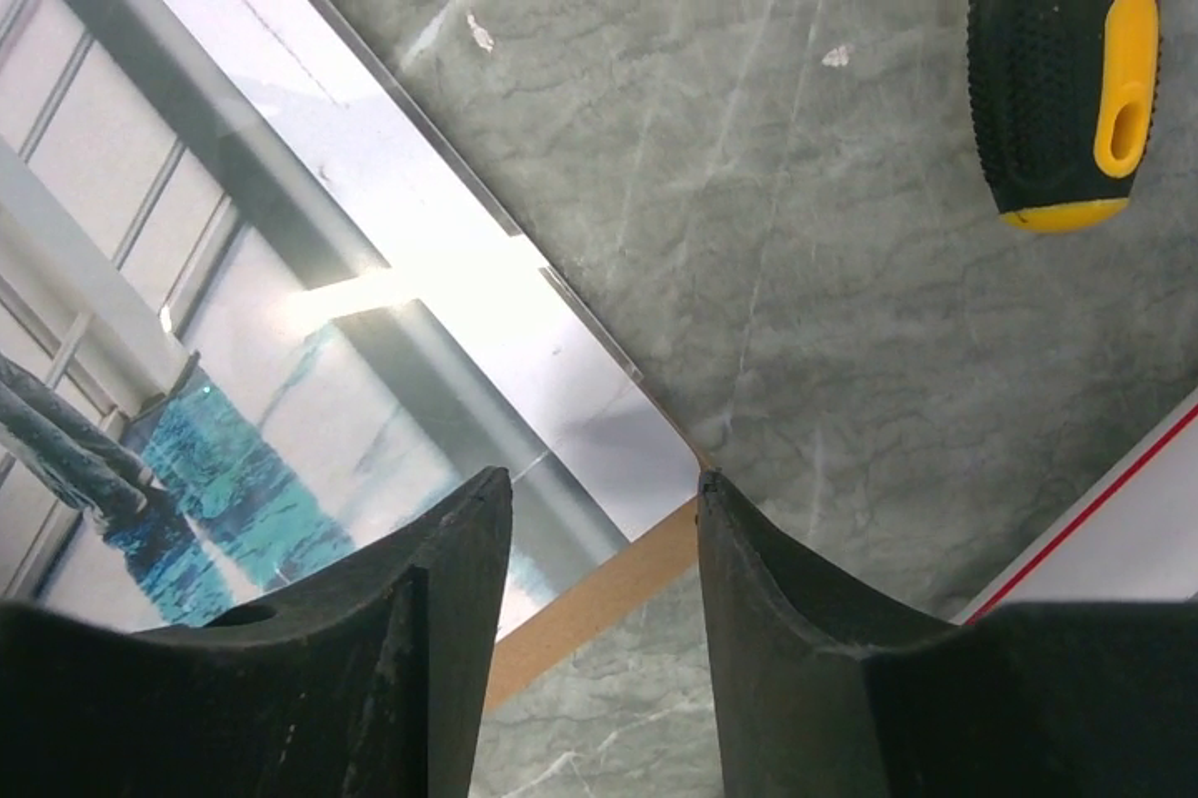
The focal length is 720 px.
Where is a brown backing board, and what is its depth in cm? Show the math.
Position in the image: (593, 599)
Endpoints: (576, 584), (608, 627)
Apparent size = sqrt((608 - 576)^2 + (627 - 584)^2) = 54 px
True size ≈ 1.4 cm
Distance = focal length * true size / apparent size = 720 * 1.4 / 54 = 18.7 cm
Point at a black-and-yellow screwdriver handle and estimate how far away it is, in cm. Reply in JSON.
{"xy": [1059, 108], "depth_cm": 12.0}
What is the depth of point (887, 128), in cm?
15.0
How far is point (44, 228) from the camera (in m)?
0.182
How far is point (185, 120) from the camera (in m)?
0.170
